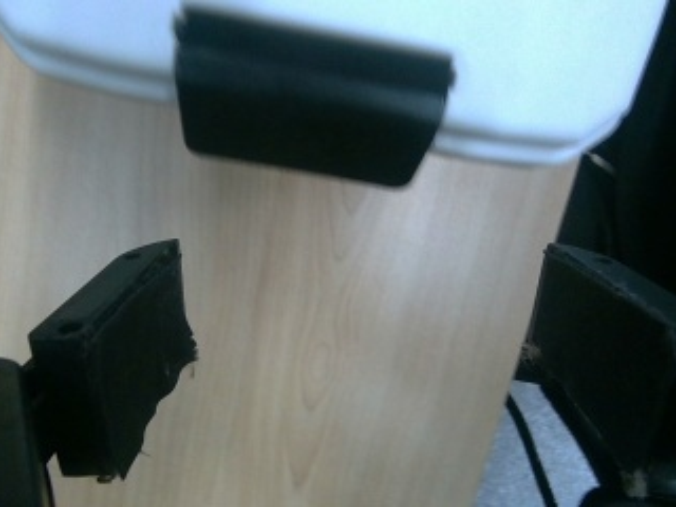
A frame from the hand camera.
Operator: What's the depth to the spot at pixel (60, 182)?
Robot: ~25.3 centimetres
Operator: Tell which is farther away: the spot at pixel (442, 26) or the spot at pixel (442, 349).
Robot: The spot at pixel (442, 349)
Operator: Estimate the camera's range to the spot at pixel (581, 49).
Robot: ~11.9 centimetres
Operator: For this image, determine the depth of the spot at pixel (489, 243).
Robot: ~27.8 centimetres
